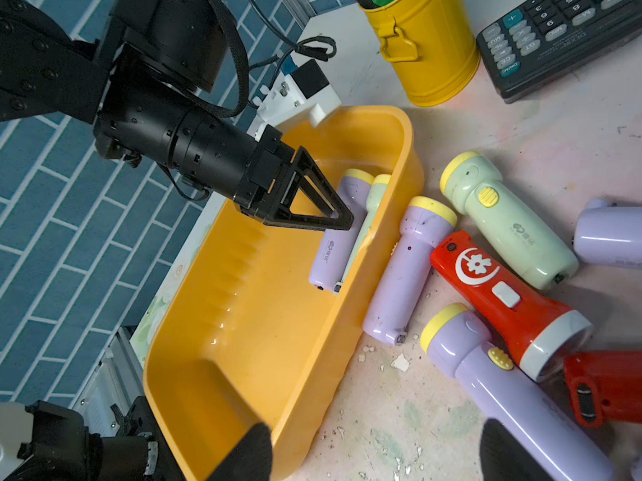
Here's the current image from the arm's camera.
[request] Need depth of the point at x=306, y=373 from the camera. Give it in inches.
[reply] 8.9
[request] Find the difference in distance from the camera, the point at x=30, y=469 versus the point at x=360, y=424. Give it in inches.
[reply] 2.3
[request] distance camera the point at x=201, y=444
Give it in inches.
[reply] 11.7
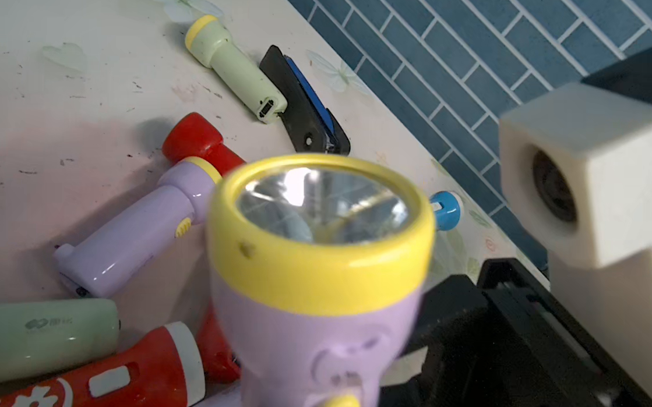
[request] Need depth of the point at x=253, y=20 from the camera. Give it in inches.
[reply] 22.1
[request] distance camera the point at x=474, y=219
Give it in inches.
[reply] 23.0
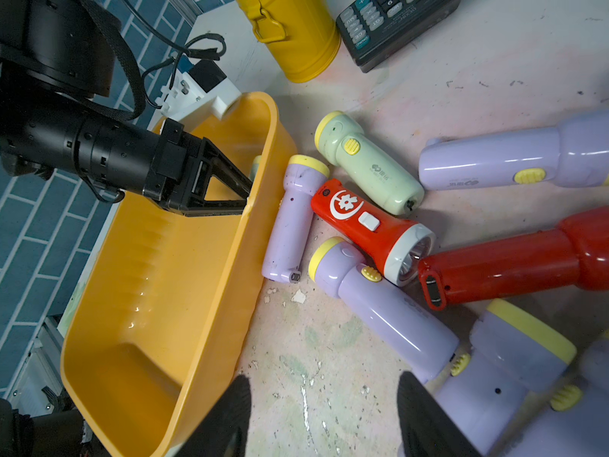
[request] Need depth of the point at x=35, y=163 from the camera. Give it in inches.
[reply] 8.8
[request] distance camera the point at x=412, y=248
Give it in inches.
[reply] 7.3
